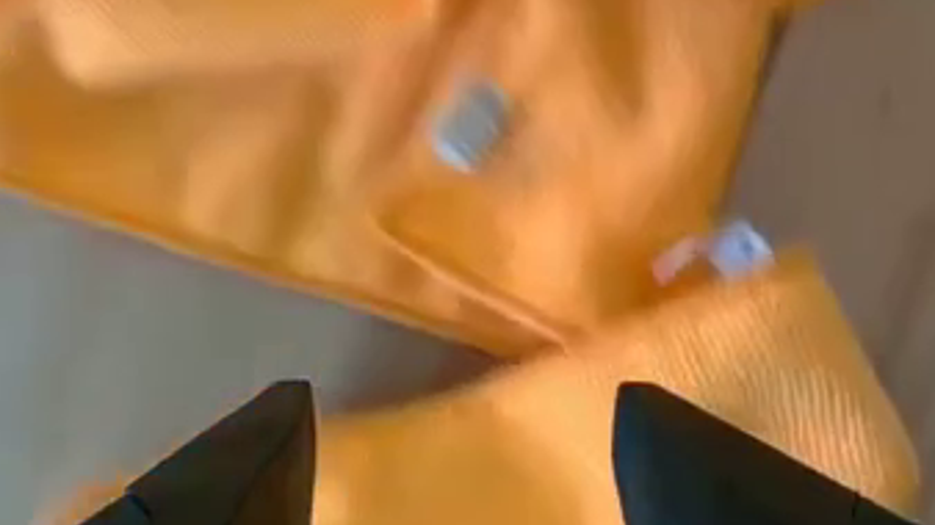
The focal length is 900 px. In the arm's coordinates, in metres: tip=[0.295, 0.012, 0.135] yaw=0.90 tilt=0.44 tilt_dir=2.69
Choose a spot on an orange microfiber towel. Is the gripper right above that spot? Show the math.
Orange microfiber towel: pixel (341, 31)
Where the gripper would land: (485, 384)
Offset right in the picture ≈ -0.037 m
Offset up in the picture ≈ 0.093 m
Picture right, in the arm's axes = (cos(yaw), sin(yaw)) = (cos(0.90), sin(0.90)) = (0.622, 0.783)
Picture up, in the arm's axes = (-sin(yaw), cos(yaw)) = (-0.783, 0.622)
Move = offset right · picture right + offset up · picture up = -0.037 · (0.622, 0.783) + 0.093 · (-0.783, 0.622) = (-0.096, 0.029) m
New position = tip + move = (0.295, 0.012) + (-0.096, 0.029) = (0.199, 0.041) m
Distance to move = √((-0.096)² + 0.029²) = 0.100 m
Lined up (within 0.02 m)? 0.100 ≥ 0.02, so no
